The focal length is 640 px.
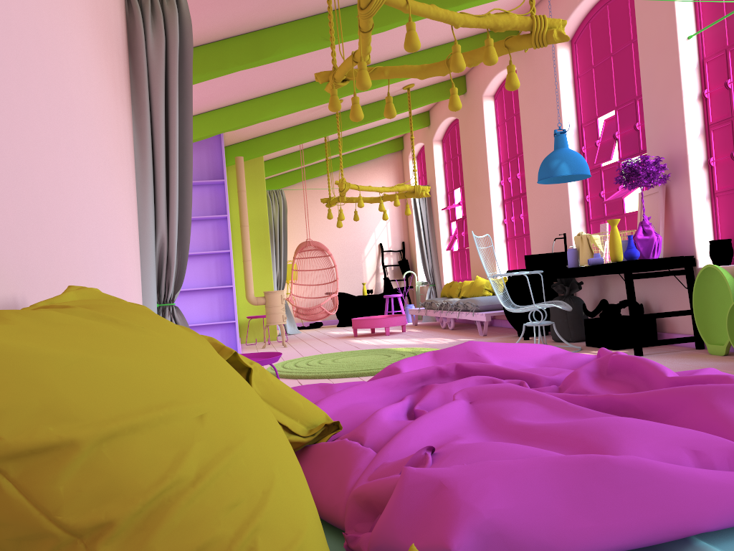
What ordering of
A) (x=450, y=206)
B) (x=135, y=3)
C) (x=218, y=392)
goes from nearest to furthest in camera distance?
(x=218, y=392) < (x=135, y=3) < (x=450, y=206)

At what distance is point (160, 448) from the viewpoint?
2.83 feet

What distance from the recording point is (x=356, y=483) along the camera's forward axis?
4.56 ft

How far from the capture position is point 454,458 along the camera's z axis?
4.06 ft

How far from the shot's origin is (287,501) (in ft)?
3.24

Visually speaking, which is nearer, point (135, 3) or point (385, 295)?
point (135, 3)

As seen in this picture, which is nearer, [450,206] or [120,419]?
[120,419]

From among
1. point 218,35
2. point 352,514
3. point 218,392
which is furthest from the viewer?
point 218,35

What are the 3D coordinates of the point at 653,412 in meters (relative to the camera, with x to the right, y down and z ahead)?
(0.72, 0.33, 1.60)

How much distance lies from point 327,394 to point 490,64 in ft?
9.29

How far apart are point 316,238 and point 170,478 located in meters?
13.4

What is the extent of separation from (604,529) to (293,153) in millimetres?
11297

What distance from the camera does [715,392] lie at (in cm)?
152

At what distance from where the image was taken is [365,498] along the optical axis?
127 centimetres

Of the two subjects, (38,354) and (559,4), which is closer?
(38,354)

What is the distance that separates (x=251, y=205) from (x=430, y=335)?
12.5 feet

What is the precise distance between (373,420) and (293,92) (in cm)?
683

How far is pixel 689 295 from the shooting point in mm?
5547

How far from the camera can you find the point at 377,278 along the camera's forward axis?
14.4m

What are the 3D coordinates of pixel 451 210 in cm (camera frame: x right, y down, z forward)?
(163, -140, 1229)

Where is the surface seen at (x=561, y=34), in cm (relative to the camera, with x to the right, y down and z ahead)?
(128, -163, 418)

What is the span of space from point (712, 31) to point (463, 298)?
5.28 m

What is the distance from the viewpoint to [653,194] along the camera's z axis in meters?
5.97
